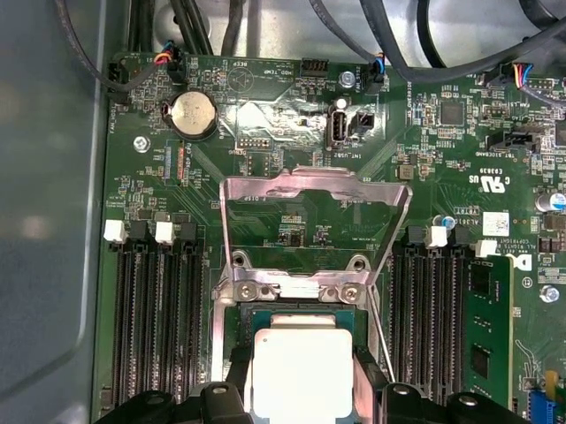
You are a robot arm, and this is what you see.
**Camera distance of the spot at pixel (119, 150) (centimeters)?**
16.0 centimeters

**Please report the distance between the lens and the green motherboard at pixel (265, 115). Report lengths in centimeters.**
16.4 centimeters

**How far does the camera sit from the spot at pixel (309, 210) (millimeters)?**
163 millimeters

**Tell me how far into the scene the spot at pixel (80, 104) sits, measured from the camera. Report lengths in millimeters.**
143 millimeters

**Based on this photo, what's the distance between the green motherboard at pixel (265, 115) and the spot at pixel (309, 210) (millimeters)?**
49 millimeters

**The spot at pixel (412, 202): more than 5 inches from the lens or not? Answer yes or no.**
Yes

